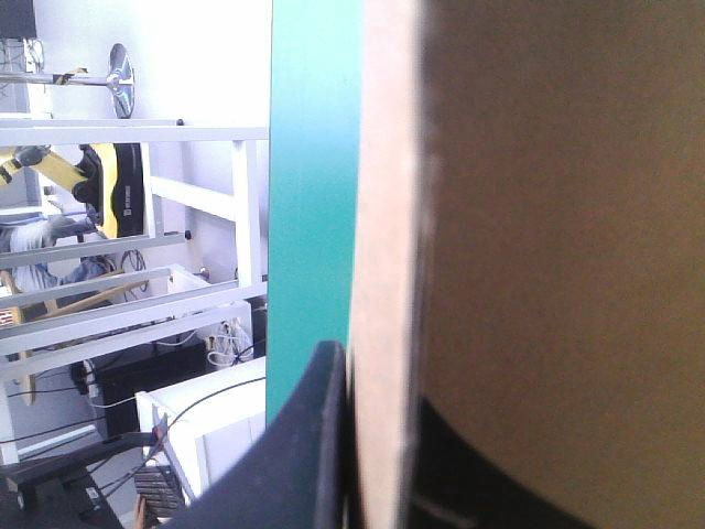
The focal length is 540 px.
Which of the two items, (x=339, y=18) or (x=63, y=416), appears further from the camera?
(x=63, y=416)

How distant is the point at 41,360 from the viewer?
1.743 meters

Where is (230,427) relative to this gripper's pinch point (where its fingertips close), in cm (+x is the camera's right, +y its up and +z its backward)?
(-32.1, -48.6, -137.1)

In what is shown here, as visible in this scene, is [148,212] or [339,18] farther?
[148,212]

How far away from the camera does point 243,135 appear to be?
2.013m

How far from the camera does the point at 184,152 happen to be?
10.071ft

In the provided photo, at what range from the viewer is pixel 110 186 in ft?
10.573

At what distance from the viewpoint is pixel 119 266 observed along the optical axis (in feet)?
11.735

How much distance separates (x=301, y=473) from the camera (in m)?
0.070

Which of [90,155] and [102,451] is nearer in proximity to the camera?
[102,451]

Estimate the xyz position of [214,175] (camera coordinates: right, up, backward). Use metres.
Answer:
(-0.686, 0.315, -2.792)

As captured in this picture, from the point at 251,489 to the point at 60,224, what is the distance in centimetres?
436.0

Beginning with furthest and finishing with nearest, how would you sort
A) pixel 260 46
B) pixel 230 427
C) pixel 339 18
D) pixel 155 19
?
pixel 155 19 → pixel 260 46 → pixel 230 427 → pixel 339 18

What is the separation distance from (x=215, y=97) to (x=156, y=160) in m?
0.921

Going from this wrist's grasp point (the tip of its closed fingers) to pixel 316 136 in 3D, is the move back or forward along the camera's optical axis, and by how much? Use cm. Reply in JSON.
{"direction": "forward", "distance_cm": 36.5}

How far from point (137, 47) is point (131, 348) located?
2105 mm

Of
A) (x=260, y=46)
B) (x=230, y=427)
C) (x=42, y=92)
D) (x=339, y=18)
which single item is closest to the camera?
(x=339, y=18)

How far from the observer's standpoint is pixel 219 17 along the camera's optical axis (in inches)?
101.32

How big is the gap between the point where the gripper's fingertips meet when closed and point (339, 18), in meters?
0.386

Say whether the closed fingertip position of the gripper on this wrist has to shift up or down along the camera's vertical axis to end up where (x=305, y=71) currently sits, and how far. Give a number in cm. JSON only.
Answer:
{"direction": "up", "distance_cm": 18.0}

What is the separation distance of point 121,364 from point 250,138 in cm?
104.8

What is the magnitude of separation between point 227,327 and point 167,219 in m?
1.068

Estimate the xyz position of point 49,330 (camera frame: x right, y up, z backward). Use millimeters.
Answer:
(-896, -278, -1648)

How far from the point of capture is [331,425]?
0.083 m

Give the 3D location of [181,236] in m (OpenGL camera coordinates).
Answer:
(-0.970, 0.005, -3.172)

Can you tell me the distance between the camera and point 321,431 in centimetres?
8.1

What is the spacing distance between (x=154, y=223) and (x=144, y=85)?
89.0cm
